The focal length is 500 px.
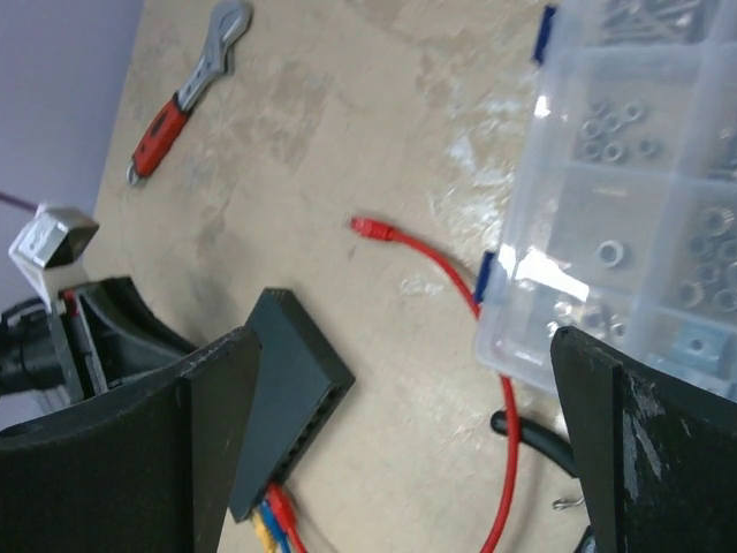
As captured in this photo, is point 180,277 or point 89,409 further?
point 180,277

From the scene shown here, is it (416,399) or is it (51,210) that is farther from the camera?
(51,210)

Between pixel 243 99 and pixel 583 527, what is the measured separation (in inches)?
16.90

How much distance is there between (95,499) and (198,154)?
488 mm

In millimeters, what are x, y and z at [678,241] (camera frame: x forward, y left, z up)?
(184, -121, 14)

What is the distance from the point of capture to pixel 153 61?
0.603 meters

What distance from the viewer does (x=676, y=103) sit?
18.6 cm

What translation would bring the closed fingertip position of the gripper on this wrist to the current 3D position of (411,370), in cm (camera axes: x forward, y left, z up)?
(17.0, -1.7, -3.2)

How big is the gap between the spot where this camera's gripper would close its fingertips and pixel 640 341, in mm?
108

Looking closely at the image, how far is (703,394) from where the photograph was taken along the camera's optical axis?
3.45 inches

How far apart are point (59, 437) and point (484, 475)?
0.250m

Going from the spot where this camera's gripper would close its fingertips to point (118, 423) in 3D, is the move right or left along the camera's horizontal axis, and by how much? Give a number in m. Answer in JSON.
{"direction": "left", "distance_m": 0.050}

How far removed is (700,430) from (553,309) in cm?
15.0

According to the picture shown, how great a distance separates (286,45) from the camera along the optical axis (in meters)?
0.432

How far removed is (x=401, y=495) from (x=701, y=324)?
0.696 ft

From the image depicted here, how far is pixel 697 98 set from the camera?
182mm

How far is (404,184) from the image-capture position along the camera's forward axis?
33.2cm

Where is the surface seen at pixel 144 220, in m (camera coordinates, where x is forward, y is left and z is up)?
(0.592, 0.253, 0.063)

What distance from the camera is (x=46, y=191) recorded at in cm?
70.1

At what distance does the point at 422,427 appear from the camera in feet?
1.013

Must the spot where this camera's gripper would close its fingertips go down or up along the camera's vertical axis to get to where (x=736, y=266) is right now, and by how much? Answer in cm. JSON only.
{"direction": "up", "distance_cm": 3.2}

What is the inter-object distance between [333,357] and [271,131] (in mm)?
207

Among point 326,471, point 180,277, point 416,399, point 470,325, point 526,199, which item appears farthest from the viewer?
point 180,277

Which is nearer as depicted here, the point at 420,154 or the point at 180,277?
the point at 420,154

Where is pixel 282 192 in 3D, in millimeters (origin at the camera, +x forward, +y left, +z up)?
(420, 69, 69)

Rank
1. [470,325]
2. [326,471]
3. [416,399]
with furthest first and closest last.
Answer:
[326,471] → [416,399] → [470,325]

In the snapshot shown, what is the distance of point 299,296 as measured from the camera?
1.300ft
